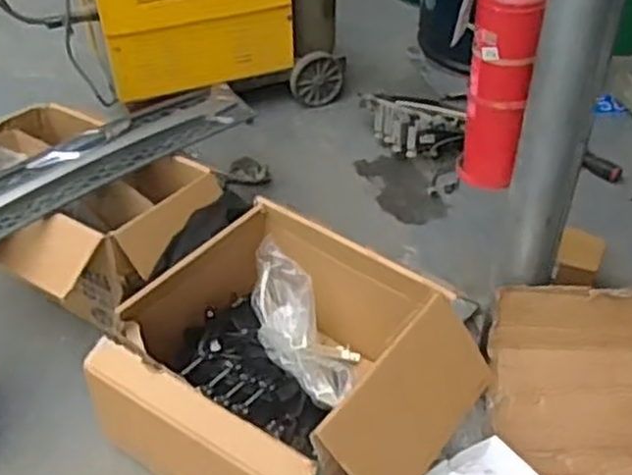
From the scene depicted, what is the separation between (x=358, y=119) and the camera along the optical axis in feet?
8.69

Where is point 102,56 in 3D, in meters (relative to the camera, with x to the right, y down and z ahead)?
(-0.689, -0.585, 2.654)

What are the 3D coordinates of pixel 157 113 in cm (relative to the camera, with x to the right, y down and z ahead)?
(-43.2, -33.8, 221.5)

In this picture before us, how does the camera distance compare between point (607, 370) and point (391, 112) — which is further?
point (391, 112)

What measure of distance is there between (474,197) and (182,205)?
95.0 cm

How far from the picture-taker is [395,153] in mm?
2518

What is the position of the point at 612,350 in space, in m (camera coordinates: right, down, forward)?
(0.659, 0.250, 1.634)

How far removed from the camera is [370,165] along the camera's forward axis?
2.50 meters

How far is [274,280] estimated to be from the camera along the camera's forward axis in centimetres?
181.7

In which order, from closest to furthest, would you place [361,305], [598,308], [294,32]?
[598,308] < [361,305] < [294,32]

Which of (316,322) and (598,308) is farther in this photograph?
(316,322)

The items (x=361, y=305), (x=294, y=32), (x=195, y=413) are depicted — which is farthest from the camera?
(x=294, y=32)

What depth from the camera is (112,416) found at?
1.56 m

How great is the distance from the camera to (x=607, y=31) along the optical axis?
132.6 centimetres

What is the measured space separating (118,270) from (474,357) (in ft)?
2.66

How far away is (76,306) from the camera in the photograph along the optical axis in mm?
1903

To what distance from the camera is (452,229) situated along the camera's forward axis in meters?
2.17

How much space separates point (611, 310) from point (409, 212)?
2.692 feet

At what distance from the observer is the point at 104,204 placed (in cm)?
208.6

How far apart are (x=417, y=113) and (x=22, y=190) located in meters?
1.24

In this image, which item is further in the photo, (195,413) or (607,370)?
(607,370)

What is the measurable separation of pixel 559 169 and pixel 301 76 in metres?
1.43

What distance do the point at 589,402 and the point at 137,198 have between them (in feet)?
3.90
